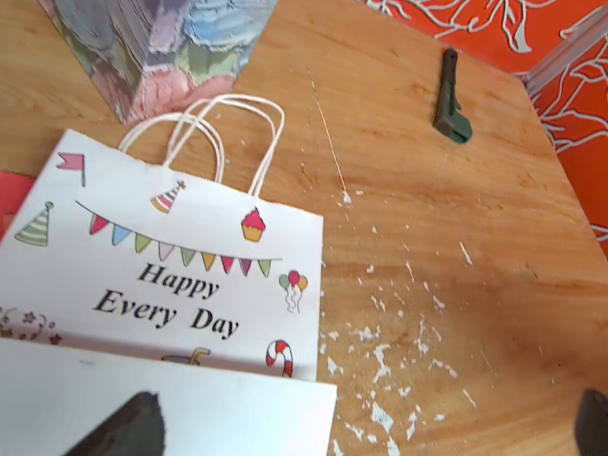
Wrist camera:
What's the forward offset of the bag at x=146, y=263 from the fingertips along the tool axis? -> Roughly 16.4 centimetres.
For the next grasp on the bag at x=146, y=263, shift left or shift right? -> Left.
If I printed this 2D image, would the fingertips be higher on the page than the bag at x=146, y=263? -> No.
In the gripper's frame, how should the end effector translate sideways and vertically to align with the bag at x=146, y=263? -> 14.9 centimetres to the left; 8.9 centimetres down.
